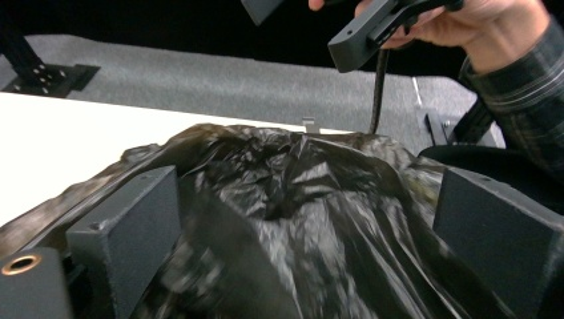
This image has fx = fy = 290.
Q: Estimate how far from the lens pixel <161, 120> is. Give it in metres.
A: 0.436
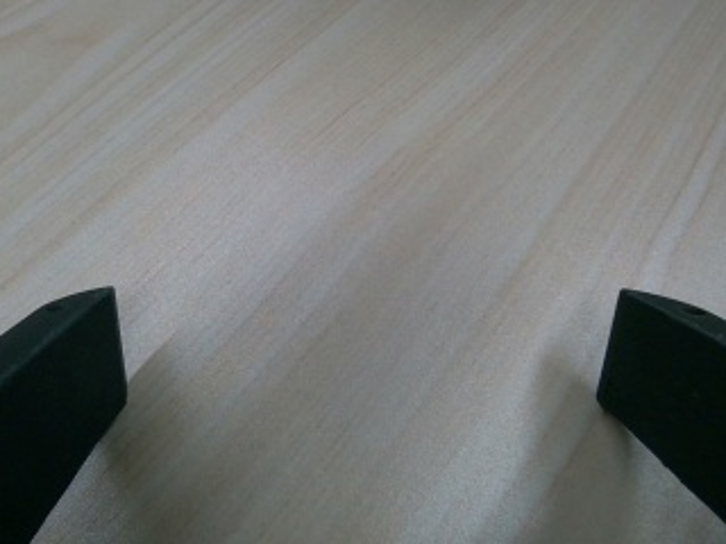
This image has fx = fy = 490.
Q: Estimate how far from the lens pixel <581, 431> is. Give it in metres.
A: 0.104
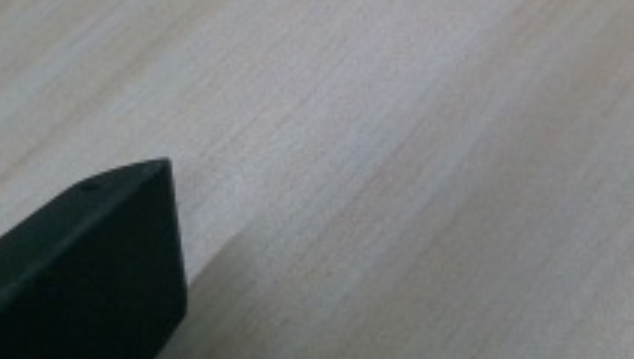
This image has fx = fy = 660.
Q: Estimate how far from the lens pixel <481, 324> is. Give it in metres.
A: 0.099
